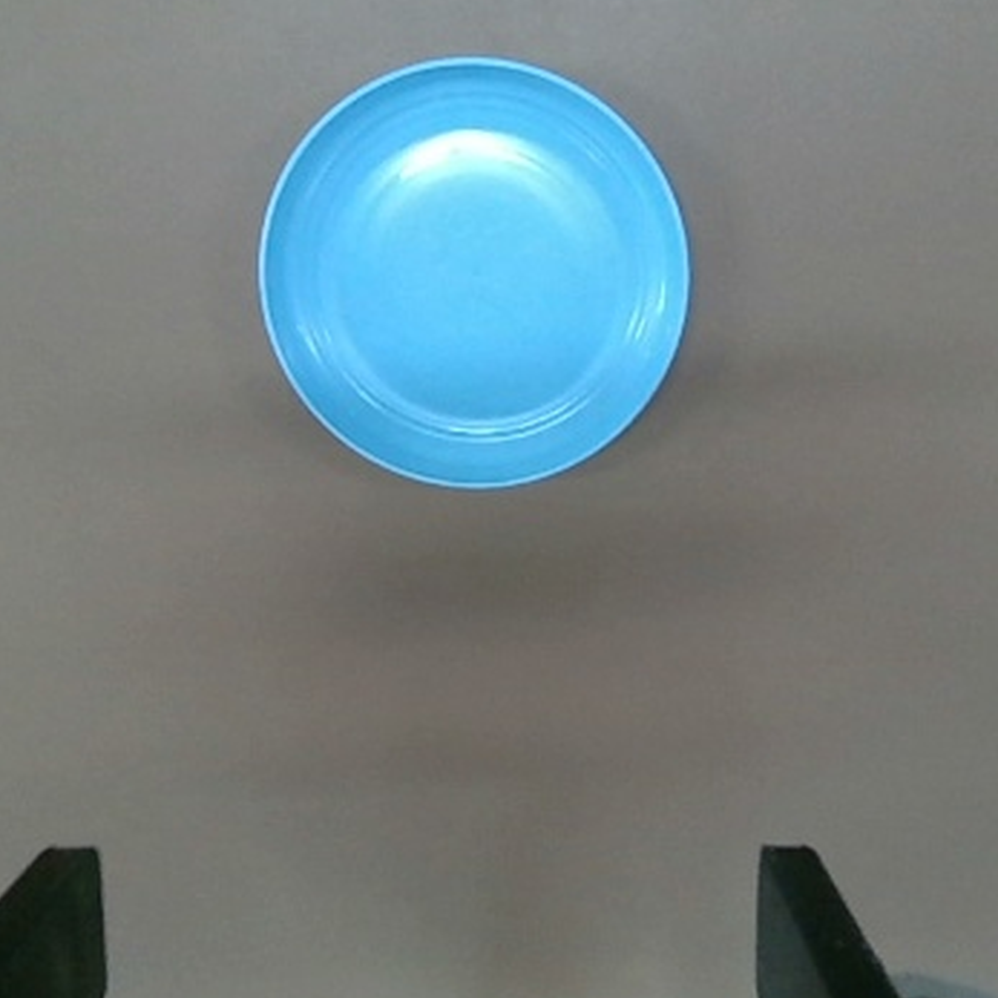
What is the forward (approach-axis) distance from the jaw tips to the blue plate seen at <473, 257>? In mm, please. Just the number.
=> 373
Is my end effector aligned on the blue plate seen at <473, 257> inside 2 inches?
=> No.
